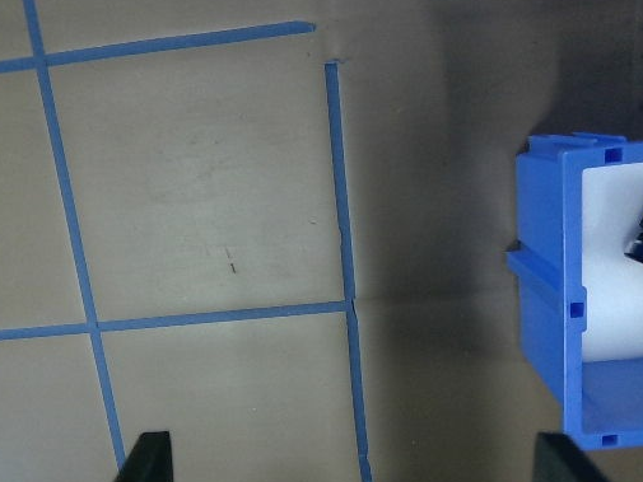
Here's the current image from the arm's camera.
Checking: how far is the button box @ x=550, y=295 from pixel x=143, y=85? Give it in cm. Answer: Close to 36.0 centimeters.
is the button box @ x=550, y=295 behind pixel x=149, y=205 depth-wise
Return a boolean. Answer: false
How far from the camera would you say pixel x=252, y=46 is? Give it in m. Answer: Pixel x=252, y=46 sits about 0.482 meters away.
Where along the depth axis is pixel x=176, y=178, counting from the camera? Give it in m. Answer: 0.508 meters.
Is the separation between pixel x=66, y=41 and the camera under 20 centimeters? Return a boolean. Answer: false
